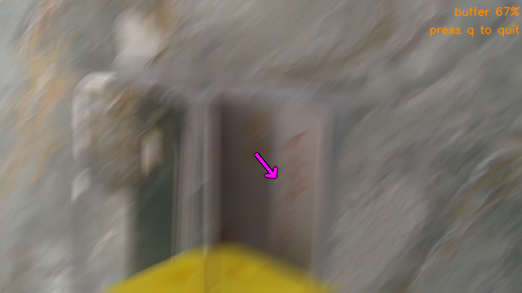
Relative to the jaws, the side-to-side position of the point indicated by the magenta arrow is 0.6 inches to the right.
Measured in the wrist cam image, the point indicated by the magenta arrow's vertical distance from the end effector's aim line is 0.6 inches up.
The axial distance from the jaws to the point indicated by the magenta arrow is 0.6 inches.
